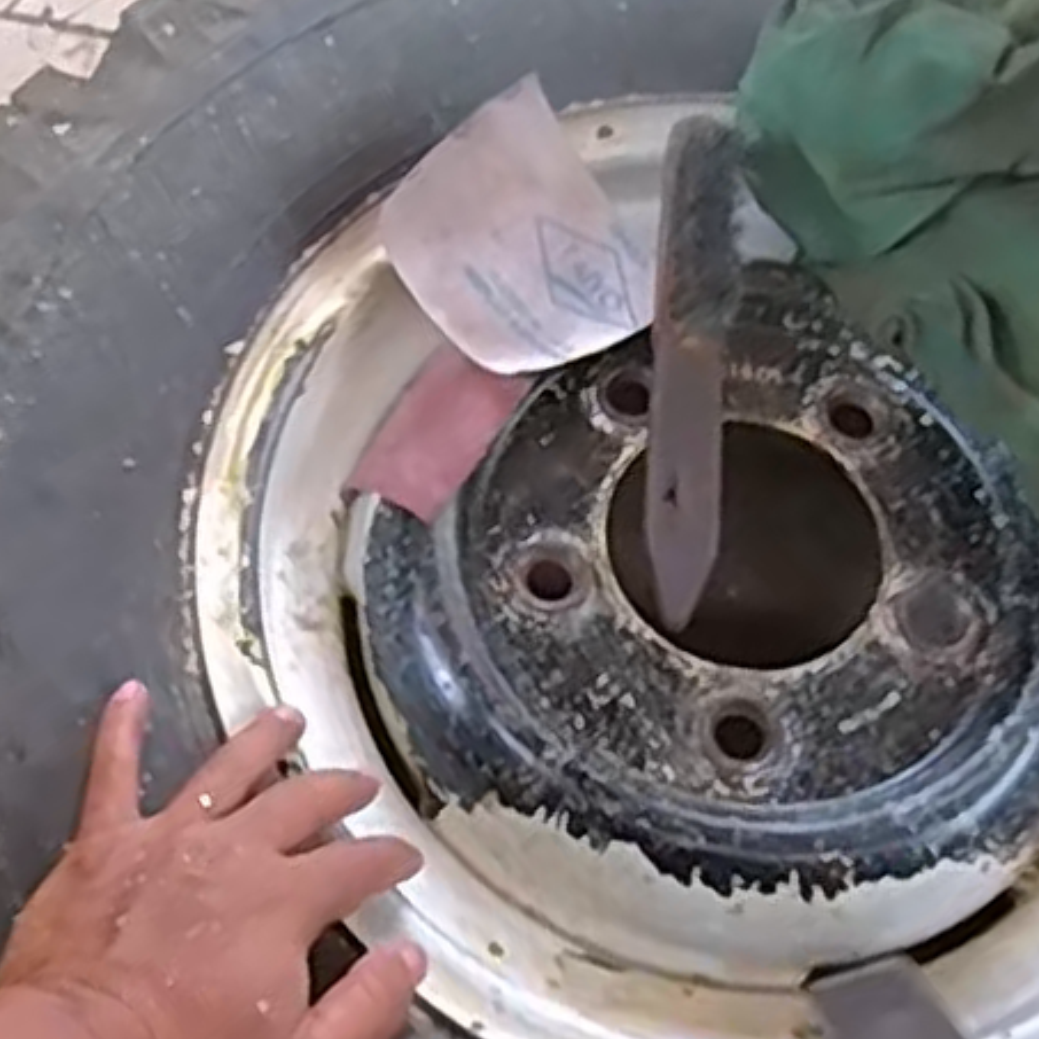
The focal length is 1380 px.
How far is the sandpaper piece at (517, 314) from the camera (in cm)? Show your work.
Edges: (346, 488), (634, 234)
Real span ≈ 16.4 cm
Span in the image = √((634 - 346)² + (488 - 234)²) = 384 px
Distance = focal length · real span / span in the image = 1380 · 16.4 / 384 = 58.9 cm
